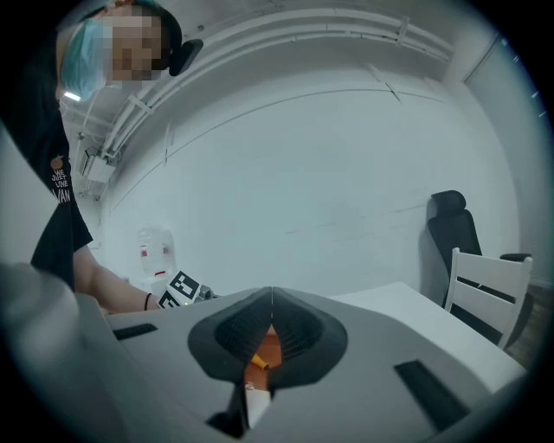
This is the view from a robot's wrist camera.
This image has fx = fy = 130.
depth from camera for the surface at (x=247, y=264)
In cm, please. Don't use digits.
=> eighty-five centimetres
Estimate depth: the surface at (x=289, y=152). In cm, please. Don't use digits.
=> eighty-three centimetres
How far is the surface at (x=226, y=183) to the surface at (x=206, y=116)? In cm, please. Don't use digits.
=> ninety centimetres
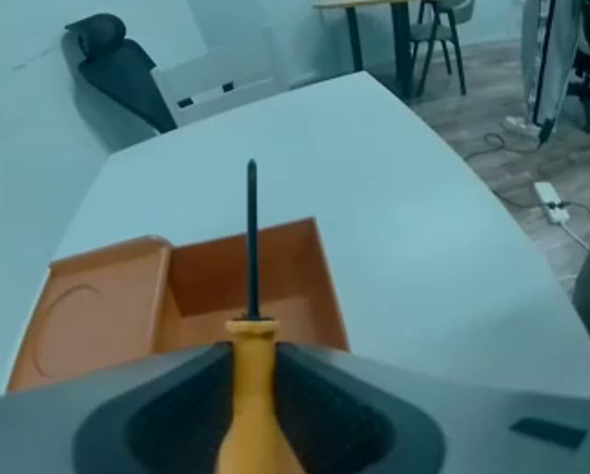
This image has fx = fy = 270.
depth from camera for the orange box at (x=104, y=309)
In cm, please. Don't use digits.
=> eighteen centimetres
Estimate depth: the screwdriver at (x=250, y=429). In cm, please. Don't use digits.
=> ten centimetres
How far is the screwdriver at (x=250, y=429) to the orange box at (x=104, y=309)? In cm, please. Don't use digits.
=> fifteen centimetres
